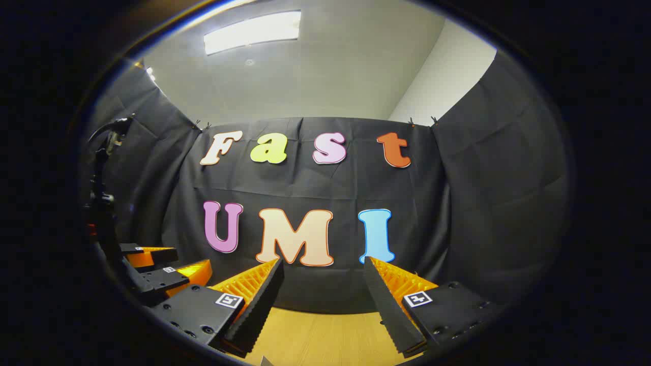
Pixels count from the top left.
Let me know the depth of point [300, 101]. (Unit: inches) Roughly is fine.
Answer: About 83 inches.
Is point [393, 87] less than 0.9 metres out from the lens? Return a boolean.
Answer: False
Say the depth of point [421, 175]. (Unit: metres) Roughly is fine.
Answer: About 0.79 metres.
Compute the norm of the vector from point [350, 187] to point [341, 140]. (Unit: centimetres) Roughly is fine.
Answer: About 35 centimetres.
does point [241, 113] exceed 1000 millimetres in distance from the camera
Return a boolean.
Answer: True
